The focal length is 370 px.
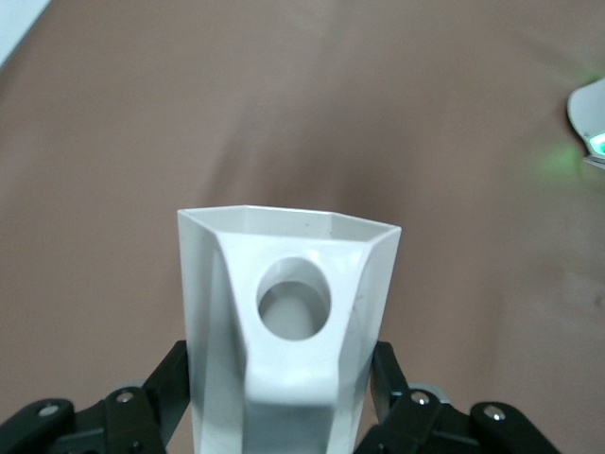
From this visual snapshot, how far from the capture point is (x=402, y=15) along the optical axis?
732 millimetres

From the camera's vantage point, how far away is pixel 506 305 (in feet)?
1.979

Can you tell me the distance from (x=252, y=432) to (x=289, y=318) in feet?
0.110

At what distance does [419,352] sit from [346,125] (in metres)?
0.388

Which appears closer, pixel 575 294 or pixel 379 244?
pixel 379 244

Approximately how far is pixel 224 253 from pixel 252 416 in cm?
4.6

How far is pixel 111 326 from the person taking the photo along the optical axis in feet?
1.548

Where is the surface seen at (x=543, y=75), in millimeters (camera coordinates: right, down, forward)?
(506, -332, 773)

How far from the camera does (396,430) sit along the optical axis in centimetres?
9.3

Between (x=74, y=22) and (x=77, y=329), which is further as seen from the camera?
(x=74, y=22)

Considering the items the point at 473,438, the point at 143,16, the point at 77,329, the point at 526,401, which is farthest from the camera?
the point at 143,16

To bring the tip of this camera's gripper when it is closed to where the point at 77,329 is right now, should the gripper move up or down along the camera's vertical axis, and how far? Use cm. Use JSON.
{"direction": "down", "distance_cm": 6.3}

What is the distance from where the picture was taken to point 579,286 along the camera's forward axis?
25.39 inches

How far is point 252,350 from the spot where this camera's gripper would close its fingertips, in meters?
0.073

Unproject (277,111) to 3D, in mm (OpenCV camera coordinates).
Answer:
(-47, -201, 612)

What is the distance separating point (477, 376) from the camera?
559 mm

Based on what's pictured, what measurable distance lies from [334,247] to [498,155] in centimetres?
69.8

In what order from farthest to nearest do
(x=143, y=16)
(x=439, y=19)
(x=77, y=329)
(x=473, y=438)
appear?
(x=439, y=19)
(x=143, y=16)
(x=77, y=329)
(x=473, y=438)

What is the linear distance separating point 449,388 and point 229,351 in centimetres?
53.3

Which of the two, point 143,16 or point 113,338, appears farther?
point 143,16

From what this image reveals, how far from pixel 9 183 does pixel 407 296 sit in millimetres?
590

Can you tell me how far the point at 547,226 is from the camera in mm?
666

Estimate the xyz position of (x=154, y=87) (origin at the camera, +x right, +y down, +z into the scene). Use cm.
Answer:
(-23.9, -22.8, 57.7)

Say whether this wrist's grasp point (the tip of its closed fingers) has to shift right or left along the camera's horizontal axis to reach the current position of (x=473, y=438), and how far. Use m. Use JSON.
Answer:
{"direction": "right", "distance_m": 0.057}

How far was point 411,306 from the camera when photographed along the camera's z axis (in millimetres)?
566

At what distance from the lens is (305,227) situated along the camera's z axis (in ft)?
0.620

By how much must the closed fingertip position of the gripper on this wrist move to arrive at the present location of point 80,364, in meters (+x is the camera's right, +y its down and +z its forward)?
(-0.270, 0.104, 0.289)
